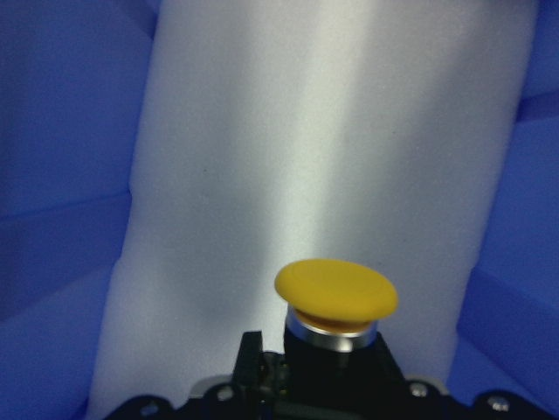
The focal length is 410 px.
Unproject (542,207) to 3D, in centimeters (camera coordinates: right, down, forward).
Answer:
(10.7, -0.1, 16.6)

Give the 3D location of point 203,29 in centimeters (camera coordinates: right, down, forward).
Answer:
(-3.6, -8.4, 18.9)

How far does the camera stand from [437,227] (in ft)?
0.654

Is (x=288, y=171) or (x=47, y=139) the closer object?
(x=47, y=139)

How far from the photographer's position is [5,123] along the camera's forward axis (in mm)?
106

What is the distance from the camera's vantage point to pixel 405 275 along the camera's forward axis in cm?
20.2

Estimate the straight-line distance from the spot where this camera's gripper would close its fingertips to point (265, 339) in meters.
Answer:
0.048

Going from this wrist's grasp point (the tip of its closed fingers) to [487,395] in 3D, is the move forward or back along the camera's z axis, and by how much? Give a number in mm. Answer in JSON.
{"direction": "back", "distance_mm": 54}

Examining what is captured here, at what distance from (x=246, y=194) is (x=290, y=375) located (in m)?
0.089

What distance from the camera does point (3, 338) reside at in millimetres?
127

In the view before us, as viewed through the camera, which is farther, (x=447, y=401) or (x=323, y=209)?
(x=323, y=209)

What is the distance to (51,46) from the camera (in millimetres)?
117

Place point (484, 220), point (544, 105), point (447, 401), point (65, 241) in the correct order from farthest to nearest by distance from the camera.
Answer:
point (484, 220) → point (544, 105) → point (65, 241) → point (447, 401)

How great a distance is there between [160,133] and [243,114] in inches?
1.59

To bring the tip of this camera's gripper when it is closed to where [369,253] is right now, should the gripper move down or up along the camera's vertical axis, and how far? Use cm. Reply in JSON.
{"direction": "up", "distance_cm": 3.6}

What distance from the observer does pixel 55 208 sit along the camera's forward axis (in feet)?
0.451

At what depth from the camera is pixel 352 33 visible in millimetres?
191

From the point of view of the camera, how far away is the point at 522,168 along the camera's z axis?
0.183 metres

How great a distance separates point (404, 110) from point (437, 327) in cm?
10.9

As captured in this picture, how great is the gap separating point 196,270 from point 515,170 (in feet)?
0.519

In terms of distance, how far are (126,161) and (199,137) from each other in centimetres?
3.5

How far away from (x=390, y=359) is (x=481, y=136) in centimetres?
12.0

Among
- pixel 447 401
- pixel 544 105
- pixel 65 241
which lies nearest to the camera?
pixel 447 401

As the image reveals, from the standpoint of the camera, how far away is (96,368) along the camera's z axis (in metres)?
0.204

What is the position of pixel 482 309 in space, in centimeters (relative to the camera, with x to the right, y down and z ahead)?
(9.3, 4.6, 18.8)

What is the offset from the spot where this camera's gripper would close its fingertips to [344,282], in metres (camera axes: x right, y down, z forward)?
(0.011, -0.031, -0.012)
